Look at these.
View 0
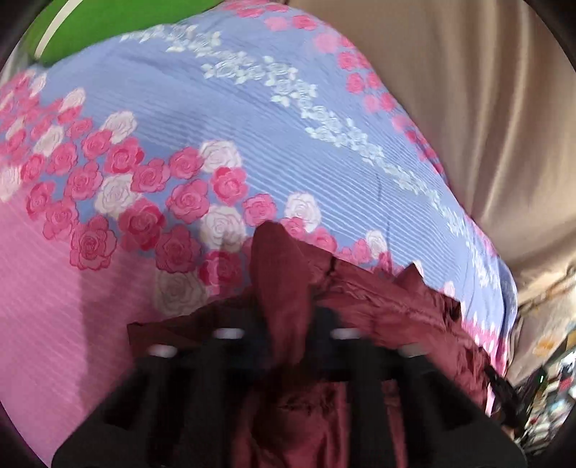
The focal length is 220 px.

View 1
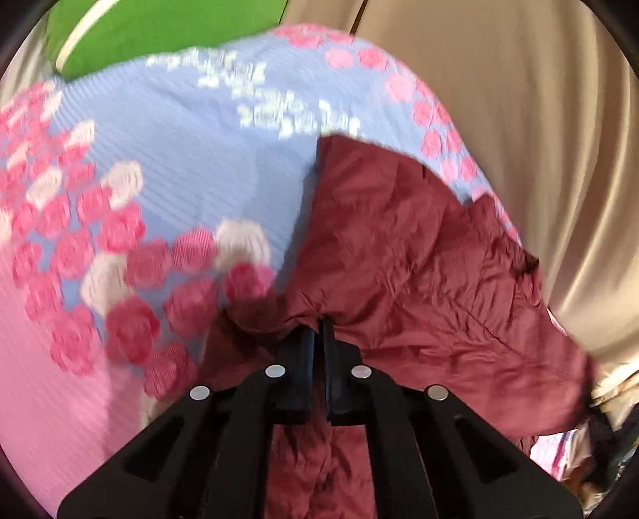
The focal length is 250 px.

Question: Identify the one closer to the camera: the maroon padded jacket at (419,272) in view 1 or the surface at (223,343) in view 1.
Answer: surface at (223,343) in view 1

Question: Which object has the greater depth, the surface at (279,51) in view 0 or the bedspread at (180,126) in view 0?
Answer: surface at (279,51) in view 0

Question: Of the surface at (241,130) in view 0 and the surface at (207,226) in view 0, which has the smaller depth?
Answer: surface at (207,226) in view 0

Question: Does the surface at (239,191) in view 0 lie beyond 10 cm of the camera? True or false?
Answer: True

